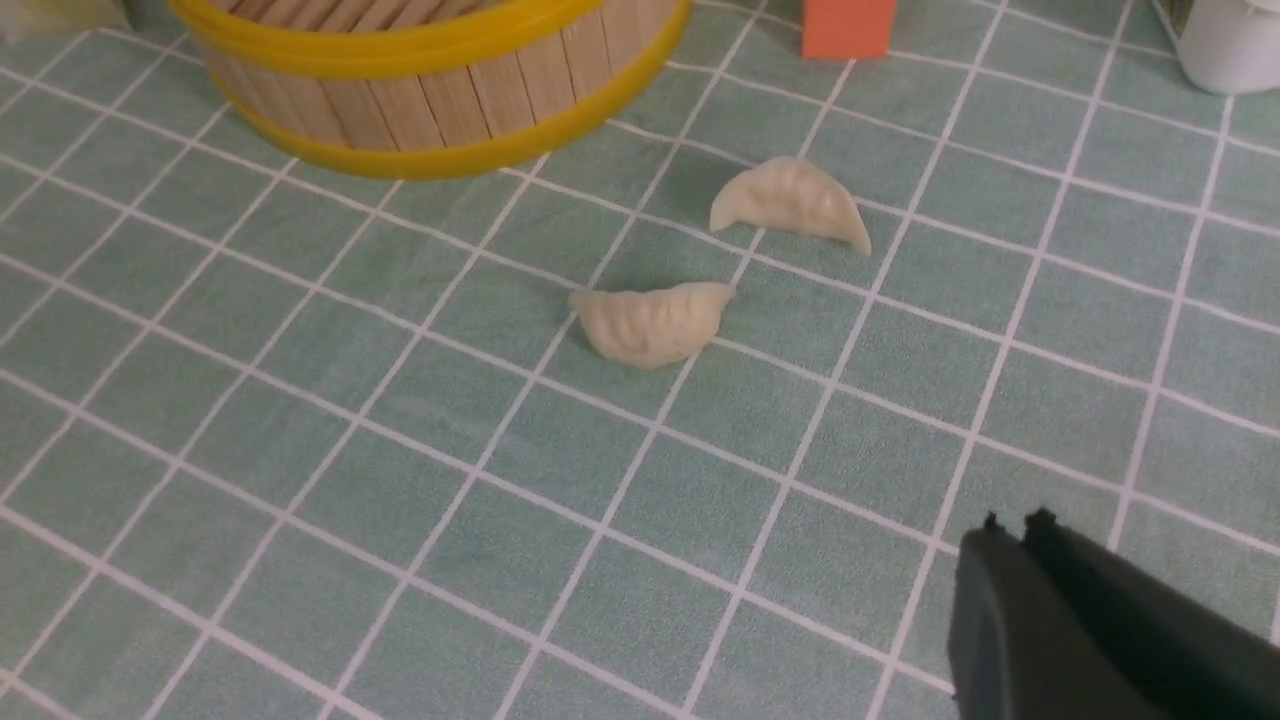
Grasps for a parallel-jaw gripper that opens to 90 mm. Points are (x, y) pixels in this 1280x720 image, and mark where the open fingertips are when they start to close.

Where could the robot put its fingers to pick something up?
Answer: [[633, 281], [657, 403]]

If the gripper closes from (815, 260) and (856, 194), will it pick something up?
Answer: Yes

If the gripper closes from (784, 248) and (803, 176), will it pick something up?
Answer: Yes

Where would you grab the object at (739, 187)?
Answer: [[772, 269], [844, 172]]

